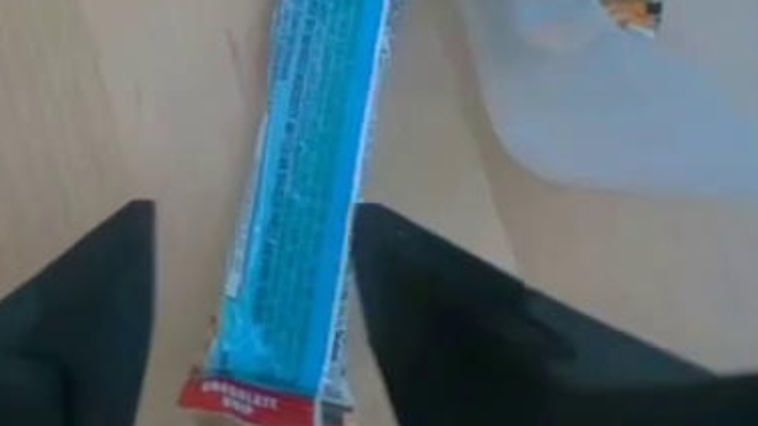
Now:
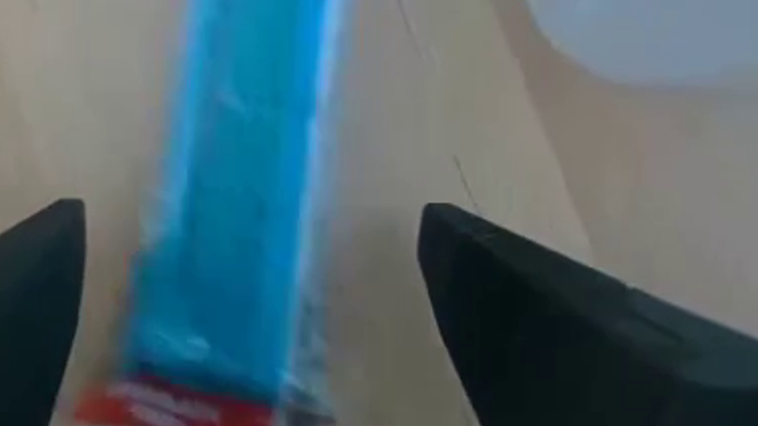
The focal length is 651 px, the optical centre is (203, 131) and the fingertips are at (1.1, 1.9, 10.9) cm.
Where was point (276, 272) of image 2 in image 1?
[319, 306]
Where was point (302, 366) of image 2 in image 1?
[333, 373]
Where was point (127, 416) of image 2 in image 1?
[220, 405]
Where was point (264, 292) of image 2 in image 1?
[310, 321]
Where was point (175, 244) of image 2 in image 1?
[249, 287]
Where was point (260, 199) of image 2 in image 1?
[311, 261]
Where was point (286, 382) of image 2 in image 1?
[323, 383]
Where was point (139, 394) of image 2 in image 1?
[225, 390]
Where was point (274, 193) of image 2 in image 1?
[321, 258]
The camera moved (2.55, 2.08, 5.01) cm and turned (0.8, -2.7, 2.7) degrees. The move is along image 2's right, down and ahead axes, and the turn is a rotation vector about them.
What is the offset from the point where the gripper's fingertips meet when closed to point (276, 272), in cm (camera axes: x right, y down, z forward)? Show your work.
Match in image 1: (319, 306)
Lens distortion: small
Corrected for the turn = (319, 306) rotated by (-0.8, 2.7, -2.7) degrees = (360, 311)
Parallax in x = 360 − 276 = 84 px
Pixels from centre = 360 − 203 = 157 px
Depth = (focal length × move right − pixels from centre × move ahead) / parallax = (651 × 2.55 − 157 × 5.01) / 84 = (1660.05 − 786.57) / 84 = 873.48 / 84 = 10.4 cm
Right of the camera = (x − centre x) × depth / focal length = (276 − 203) × 10.4 / 651 = 1.2 cm
Down from the camera = (y − centre y) × depth / focal length = (272 − 131) × 10.4 / 651 = 2.3 cm
Offset = (right, down, depth) − fingertips = (1.2, 2.3, 10.4) − (1.1, 1.9, 10.9) = (0.1, 0.4, -0.5) cm
Between the fingers? yes
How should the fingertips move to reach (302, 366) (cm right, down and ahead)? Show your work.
Match in image 1: (333, 373)
Lens distortion: small
Corrected for the turn = (333, 373) rotated by (-0.8, 2.7, -2.7) degrees = (378, 379)
Parallax in x = 378 − 302 = 76 px
Pixels from centre = 378 − 203 = 175 px
Depth = (focal length × move right − pixels from centre × move ahead) / parallax = (651 × 2.55 − 175 × 5.01) / 76 = (1660.05 − 876.75) / 76 = 783.3 / 76 = 10.3 cm
Right of the camera = (x − centre x) × depth / focal length = (302 − 203) × 10.3 / 651 = 1.6 cm
Down from the camera = (y − centre y) × depth / focal length = (366 − 131) × 10.3 / 651 = 3.7 cm
Offset = (right, down, depth) − fingertips = (1.6, 3.7, 10.3) − (1.1, 1.9, 10.9) = (0.5, 1.8, -0.6) cm
Between the fingers? maybe
